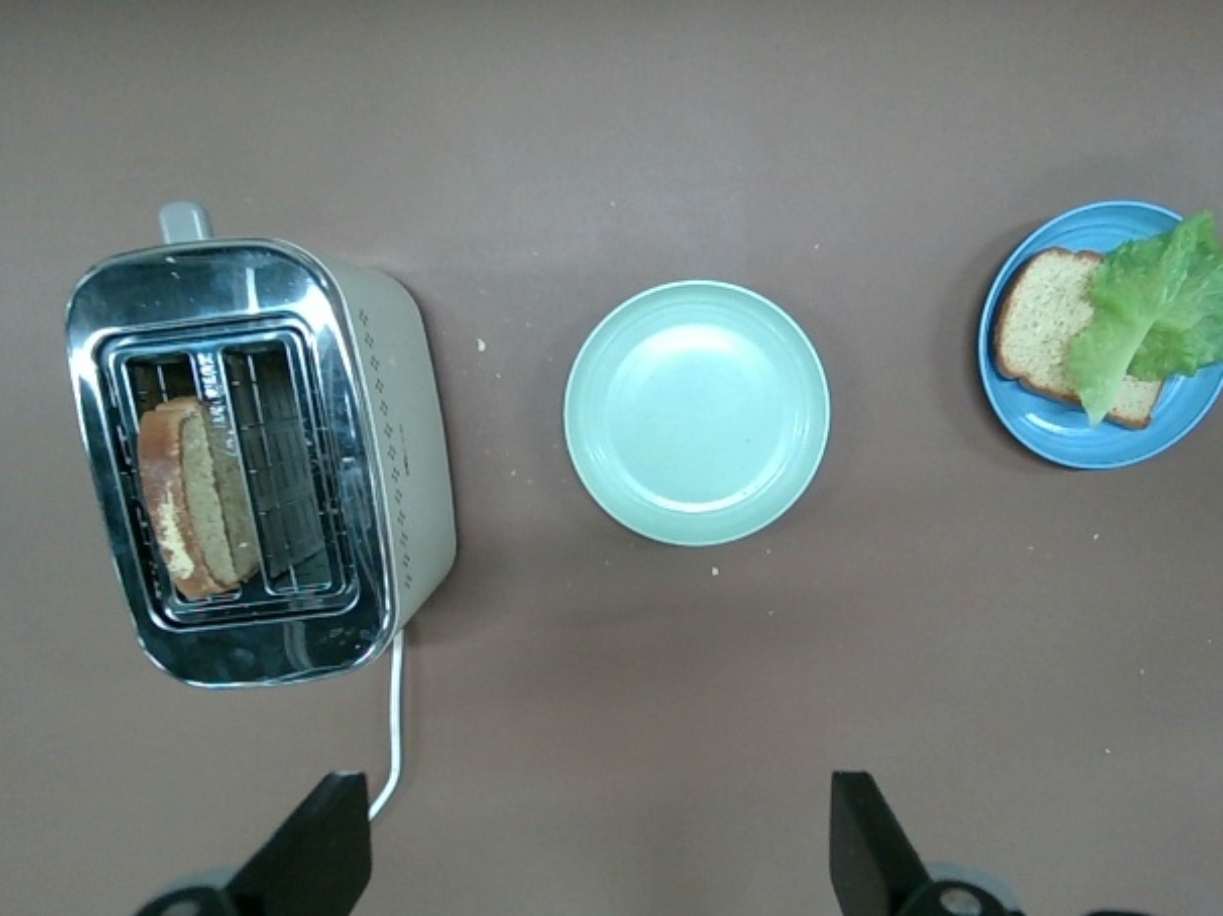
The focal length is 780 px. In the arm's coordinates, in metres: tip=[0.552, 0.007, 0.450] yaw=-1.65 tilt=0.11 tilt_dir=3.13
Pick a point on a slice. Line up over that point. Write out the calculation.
Slice: at (198, 513)
Spot straight below the gripper: (634, 457)
Offset right in the image ≈ -0.219 m
Offset up in the image ≈ 0.010 m (measured in the arm's xy plane; from this camera angle, the point appears below the landing spot)
Image right, in the arm's axes = (cos(yaw), sin(yaw)) = (cos(-1.65), sin(-1.65)) = (-0.079, -0.997)
Image up, in the arm's axes = (-sin(yaw), cos(yaw)) = (0.997, -0.079)
Move = offset right * image right + offset up * image up = -0.219 * (-0.079, -0.997) + 0.010 * (0.997, -0.079) = (0.027, 0.218) m
New position = tip + move = (0.552, 0.007) + (0.027, 0.218) = (0.579, 0.225) m
Distance to move = sqrt(0.027^2 + 0.218^2) = 0.220 m
Lined up before moving (within 0.02 m)? 0.220 >= 0.02, so no
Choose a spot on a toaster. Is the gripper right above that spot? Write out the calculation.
Toaster: at (303, 354)
Spot straight below the gripper: (634, 457)
Offset right in the image ≈ -0.171 m
Offset up in the image ≈ 0.088 m
Image right, in the arm's axes = (cos(yaw), sin(yaw)) = (cos(-1.65), sin(-1.65)) = (-0.079, -0.997)
Image up, in the arm's axes = (-sin(yaw), cos(yaw)) = (0.997, -0.079)
Move = offset right * image right + offset up * image up = -0.171 * (-0.079, -0.997) + 0.088 * (0.997, -0.079) = (0.101, 0.164) m
New position = tip + move = (0.552, 0.007) + (0.101, 0.164) = (0.653, 0.171) m
Distance to move = sqrt(0.101^2 + 0.164^2) = 0.193 m
Lined up (within 0.02 m)? 0.193 >= 0.02, so no
